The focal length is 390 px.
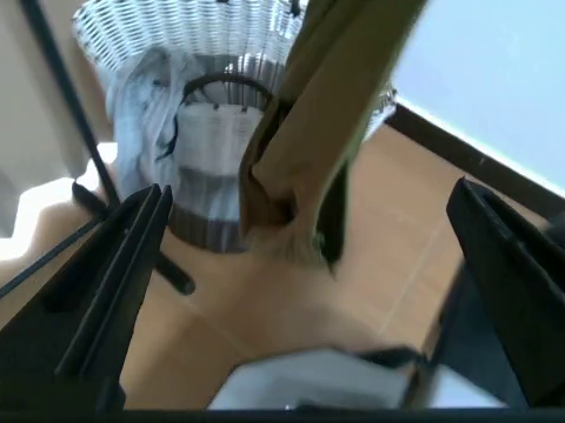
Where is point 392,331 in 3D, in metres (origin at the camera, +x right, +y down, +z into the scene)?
(0.244, 0.269, 0.857)

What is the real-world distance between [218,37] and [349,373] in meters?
0.662

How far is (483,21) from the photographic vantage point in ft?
3.014

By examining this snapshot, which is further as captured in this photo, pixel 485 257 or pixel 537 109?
pixel 537 109

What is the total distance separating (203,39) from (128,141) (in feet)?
1.209

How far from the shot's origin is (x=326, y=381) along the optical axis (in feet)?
1.706

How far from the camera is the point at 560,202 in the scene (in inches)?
41.57

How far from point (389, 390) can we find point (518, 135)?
2.777ft

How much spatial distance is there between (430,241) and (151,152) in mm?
765

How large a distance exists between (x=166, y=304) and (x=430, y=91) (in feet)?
2.997

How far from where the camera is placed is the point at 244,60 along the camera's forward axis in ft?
2.664

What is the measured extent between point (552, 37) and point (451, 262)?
56.4 centimetres

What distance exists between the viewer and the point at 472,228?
0.176m

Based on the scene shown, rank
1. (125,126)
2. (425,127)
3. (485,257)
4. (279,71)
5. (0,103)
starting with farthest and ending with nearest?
(425,127)
(279,71)
(0,103)
(125,126)
(485,257)

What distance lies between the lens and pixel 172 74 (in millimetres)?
462

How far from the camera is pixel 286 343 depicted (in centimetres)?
81.0

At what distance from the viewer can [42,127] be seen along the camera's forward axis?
786 mm

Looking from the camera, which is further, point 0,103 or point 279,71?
point 279,71

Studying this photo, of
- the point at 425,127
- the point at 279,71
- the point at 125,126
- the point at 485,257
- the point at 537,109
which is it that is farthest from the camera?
the point at 425,127

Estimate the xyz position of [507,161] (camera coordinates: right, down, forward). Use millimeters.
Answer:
(638, -143, 1090)

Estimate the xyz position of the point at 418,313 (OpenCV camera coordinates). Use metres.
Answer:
(0.314, 0.236, 0.891)

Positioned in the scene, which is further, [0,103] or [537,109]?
[537,109]

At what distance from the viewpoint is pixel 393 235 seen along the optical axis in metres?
0.995
